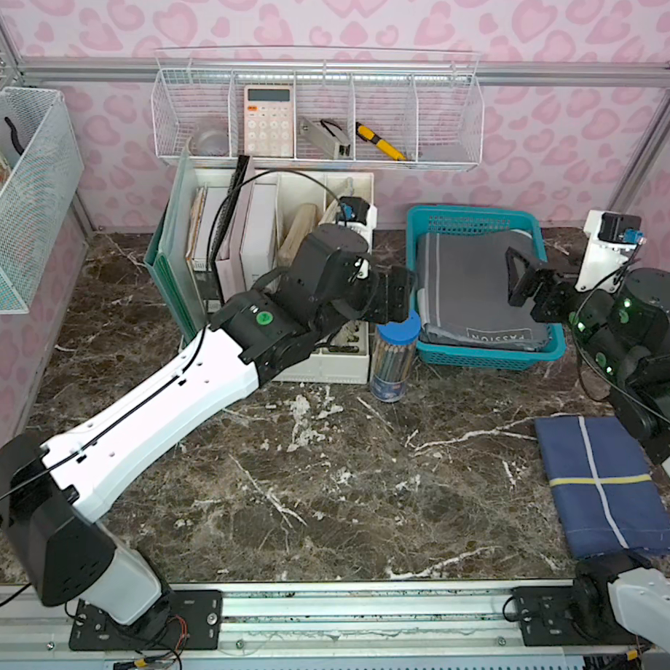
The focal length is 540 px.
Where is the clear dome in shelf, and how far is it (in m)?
(214, 143), 0.999 m
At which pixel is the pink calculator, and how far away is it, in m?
(268, 108), 0.964 m
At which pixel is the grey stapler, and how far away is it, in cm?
(324, 132), 101.1 cm
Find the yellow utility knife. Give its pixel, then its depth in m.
(381, 143), 0.998 m
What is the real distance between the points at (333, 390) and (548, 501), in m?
0.383
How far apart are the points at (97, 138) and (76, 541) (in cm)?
87.3
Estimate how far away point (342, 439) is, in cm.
91.8
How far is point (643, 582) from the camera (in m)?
0.624
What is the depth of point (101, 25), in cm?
92.5
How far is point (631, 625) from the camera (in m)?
0.615
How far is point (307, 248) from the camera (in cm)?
52.8
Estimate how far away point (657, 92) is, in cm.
102.4
